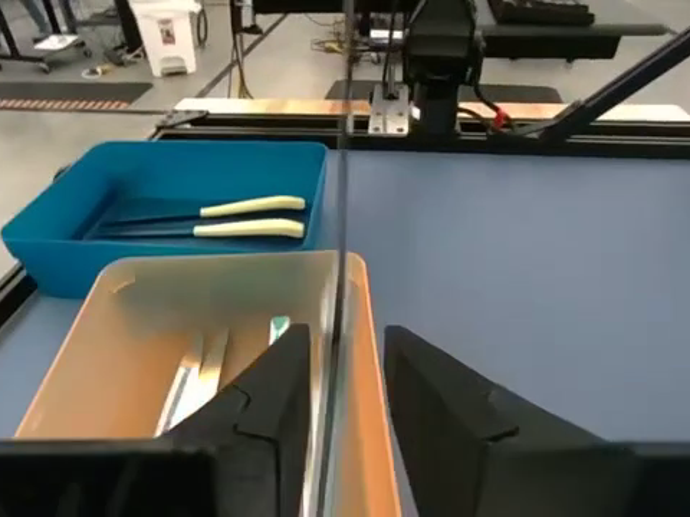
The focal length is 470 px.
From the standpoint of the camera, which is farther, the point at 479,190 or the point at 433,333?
the point at 479,190

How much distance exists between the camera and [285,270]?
1.087ft

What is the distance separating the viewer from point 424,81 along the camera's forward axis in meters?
0.565

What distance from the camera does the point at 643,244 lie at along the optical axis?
44.9 centimetres

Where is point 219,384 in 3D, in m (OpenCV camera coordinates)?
(-0.088, 0.088, 0.319)

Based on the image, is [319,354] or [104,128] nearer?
[319,354]

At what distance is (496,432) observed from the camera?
0.202 ft

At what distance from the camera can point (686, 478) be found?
0.123ft

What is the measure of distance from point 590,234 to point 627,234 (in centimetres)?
3.4

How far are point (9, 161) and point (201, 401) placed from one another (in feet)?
9.179

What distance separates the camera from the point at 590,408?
31.2 centimetres

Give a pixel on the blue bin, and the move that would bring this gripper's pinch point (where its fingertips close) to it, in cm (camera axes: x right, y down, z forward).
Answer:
[58,229], offset (-26.9, -4.8, 30.3)

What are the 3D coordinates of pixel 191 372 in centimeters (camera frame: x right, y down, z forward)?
(-11.0, 8.2, 32.3)

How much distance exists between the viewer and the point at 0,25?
11.517ft

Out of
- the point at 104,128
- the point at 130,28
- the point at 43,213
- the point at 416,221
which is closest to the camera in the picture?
the point at 43,213

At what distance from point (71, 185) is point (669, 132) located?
697mm

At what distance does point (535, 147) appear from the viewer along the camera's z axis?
58.8cm
